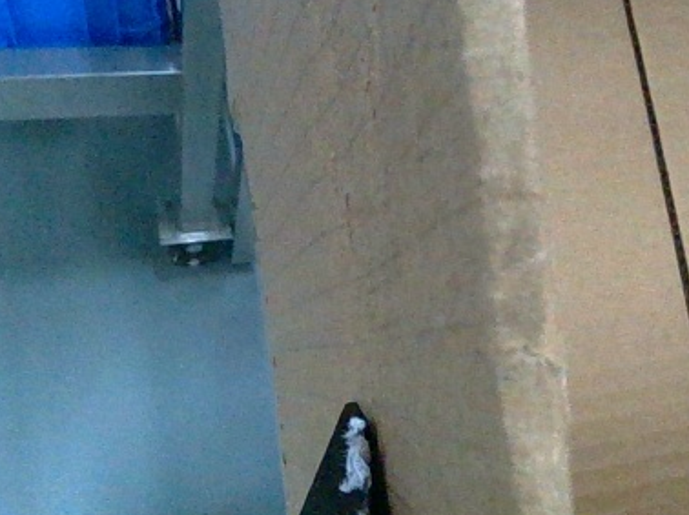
The point at (564, 232) — depth? 26 centimetres
For this image, determine the depth of the point at (350, 419). 9 centimetres
How long would a straight line from the point at (345, 483) to the point at (622, 264) be? 21 centimetres
Please report the distance between the lens and the point at (345, 483). 8 centimetres
